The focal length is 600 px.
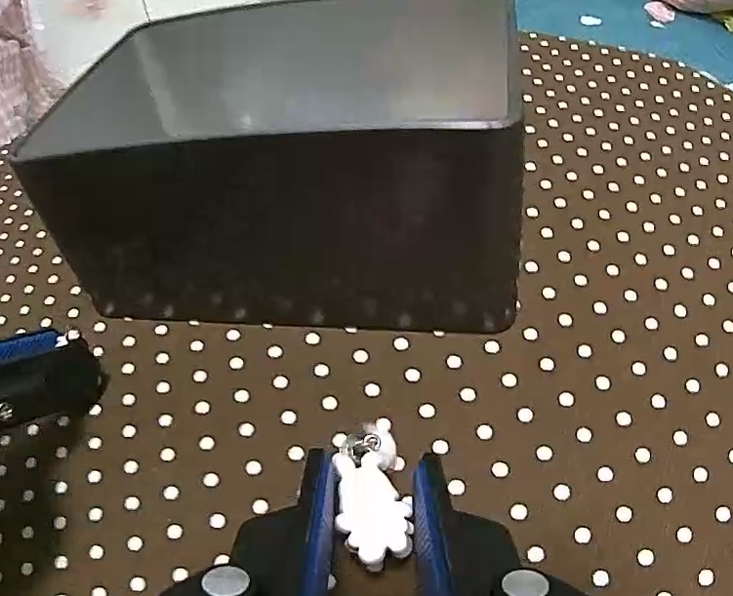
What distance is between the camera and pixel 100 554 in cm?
14.0

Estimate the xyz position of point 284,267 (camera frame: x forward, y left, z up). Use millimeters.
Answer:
(166, 23, 8)

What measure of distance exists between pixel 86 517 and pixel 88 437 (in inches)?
1.07

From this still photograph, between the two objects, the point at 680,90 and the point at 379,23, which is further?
the point at 680,90

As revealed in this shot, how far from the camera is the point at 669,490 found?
0.131 m

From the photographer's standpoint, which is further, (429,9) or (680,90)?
(680,90)

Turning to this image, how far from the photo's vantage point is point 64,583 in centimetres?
13.3

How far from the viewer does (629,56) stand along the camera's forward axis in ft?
0.908

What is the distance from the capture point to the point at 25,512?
0.491 ft

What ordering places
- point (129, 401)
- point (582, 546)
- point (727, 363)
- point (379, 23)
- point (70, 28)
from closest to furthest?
point (582, 546)
point (727, 363)
point (129, 401)
point (379, 23)
point (70, 28)

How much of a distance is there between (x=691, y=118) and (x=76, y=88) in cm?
25.0

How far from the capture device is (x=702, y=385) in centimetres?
14.8

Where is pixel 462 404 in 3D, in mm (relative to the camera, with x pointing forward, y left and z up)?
(157, -25, -28)

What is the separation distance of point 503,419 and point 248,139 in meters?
0.094

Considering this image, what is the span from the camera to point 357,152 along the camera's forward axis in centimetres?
13.3

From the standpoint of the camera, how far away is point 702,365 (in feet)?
0.501

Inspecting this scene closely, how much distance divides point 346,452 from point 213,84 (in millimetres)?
160

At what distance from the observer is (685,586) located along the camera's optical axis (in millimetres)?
113

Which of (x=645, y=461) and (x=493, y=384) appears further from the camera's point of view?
(x=493, y=384)

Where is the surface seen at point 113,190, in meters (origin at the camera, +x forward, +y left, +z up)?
(0.153, 0.069, 0.030)

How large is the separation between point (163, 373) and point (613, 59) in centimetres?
25.9

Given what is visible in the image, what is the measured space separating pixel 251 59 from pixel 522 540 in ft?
0.621

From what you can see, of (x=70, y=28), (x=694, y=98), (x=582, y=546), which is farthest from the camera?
(x=70, y=28)
